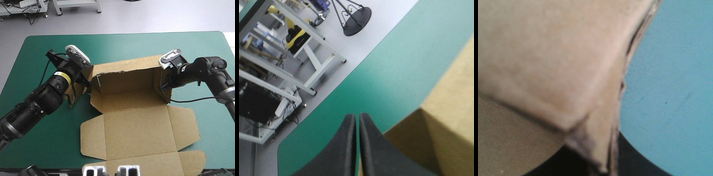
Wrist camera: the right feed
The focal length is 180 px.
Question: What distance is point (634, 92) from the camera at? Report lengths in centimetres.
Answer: 28.9 cm

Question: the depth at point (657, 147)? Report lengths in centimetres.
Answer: 28.3 cm

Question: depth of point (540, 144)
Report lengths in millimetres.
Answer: 265 mm

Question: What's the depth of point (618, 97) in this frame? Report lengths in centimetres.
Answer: 28.7 cm

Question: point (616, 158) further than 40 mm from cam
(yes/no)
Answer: yes

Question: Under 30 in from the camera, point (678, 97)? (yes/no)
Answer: yes

